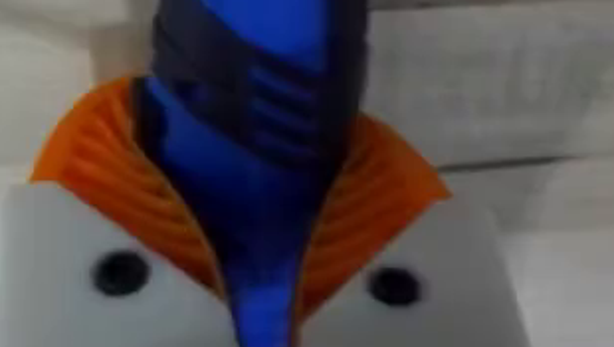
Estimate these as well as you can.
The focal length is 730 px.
[request] Quick one: depth of point column 268, row 68, in inches?
[reply] 6.1 inches
[request] How far apart are point column 56, row 32 and point column 210, row 42 in real space, point to point, in inches?
[reply] 1.9 inches
[request] How far away does point column 480, row 115 sit from the point where this was shot, in inches?
[reply] 8.5 inches
[request] What distance is point column 272, row 70 from the camera at, in inches?
[reply] 6.1 inches
[request] What's the depth of point column 605, row 76 in this frame, in inches?
[reply] 8.2 inches
